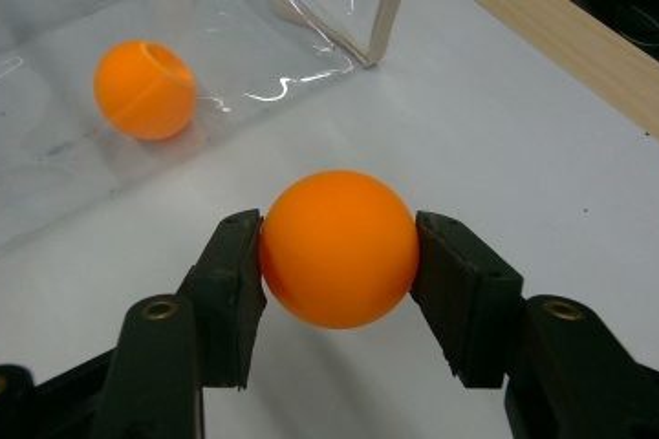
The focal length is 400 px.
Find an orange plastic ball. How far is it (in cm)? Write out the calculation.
Pixel: (339, 242)
Endpoints: (285, 195), (395, 305)
Apparent span = sqrt((395 - 285)**2 + (305 - 195)**2) = 156 px
Physical span ~ 3.3 cm
Depth = focal length * physical span / apparent span = 400 * 3.3 / 156 = 8.5 cm
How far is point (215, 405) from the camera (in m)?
0.14
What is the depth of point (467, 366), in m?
0.07
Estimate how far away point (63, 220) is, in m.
0.16
